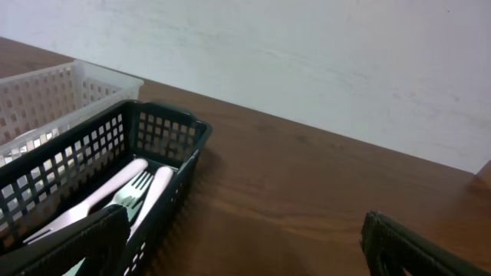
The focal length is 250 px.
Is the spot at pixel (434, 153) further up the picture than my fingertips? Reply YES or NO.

YES

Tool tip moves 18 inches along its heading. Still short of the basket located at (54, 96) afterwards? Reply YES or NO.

NO

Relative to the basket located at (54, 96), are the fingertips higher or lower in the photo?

lower

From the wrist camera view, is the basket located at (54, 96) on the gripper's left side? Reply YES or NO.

YES

